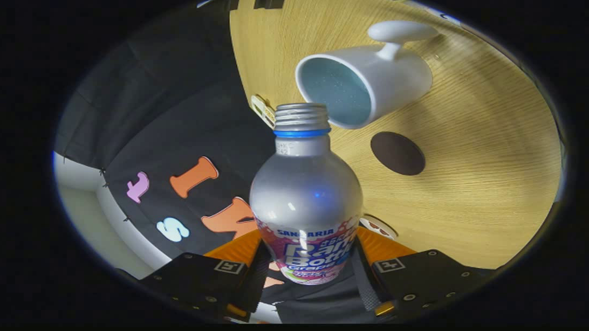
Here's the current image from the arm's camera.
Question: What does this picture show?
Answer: A gripper holds a silver bottle with a colourful label, with a wood-grain surface, a white mug and some colourful letters around it.

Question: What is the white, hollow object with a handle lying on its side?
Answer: It is a white mug.

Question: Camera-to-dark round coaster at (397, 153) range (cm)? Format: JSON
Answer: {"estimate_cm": 20.3}

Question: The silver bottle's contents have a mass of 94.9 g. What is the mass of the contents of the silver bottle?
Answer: The contents of the silver bottle have a mass of 94.9 g.

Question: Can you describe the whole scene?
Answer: A wide-angle, fisheye view shows a gripper with black and orange parts holding a silver bottle in the middle. To the right is a light wood-grain surface with a white mug and a dark round spot, while to the left colourful letter shapes lie on dark fabric.

